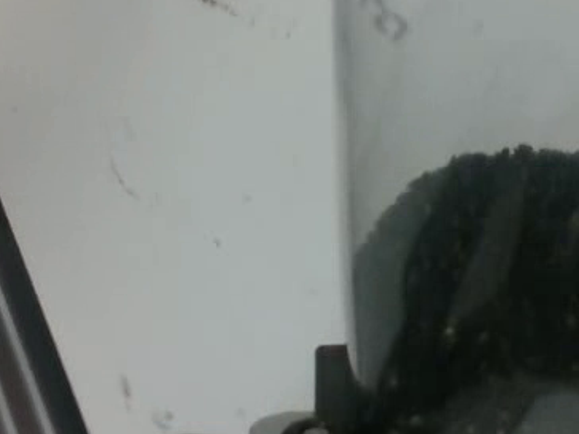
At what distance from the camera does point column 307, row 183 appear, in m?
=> 0.462 metres
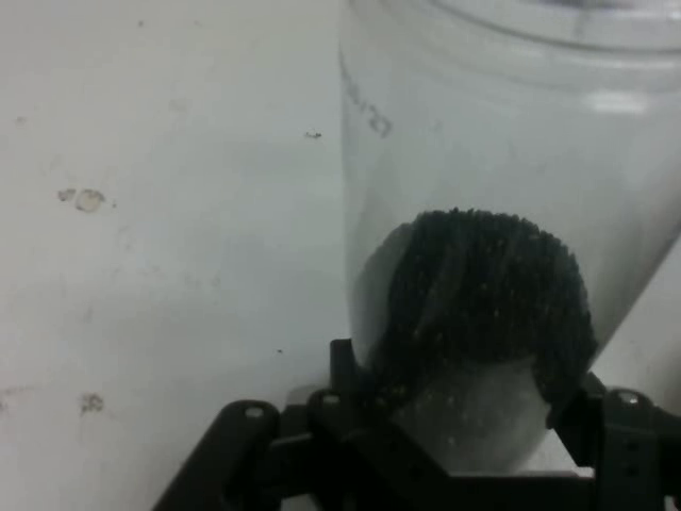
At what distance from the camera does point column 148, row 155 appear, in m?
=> 0.295 metres
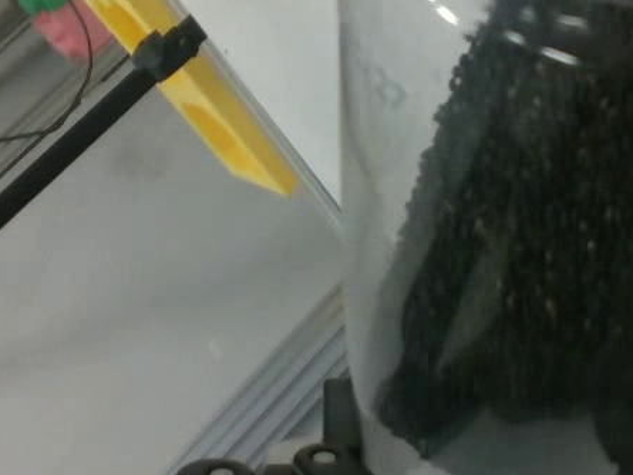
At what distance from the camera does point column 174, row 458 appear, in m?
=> 1.042 metres
